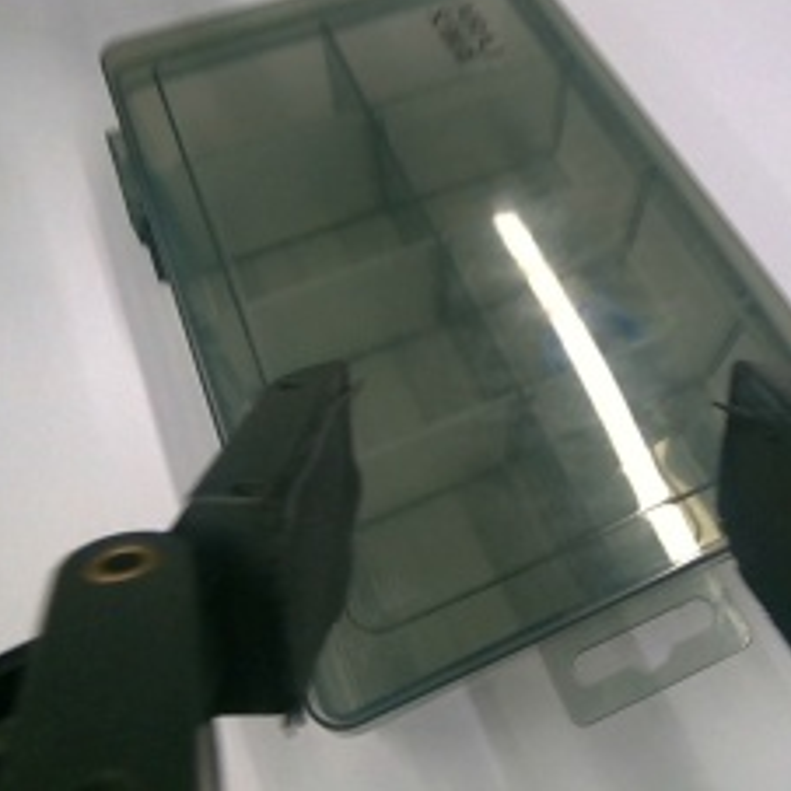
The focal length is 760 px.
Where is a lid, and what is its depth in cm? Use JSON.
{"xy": [432, 218], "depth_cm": 24.4}
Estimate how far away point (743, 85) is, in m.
0.277
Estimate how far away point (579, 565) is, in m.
0.151
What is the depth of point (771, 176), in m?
0.257
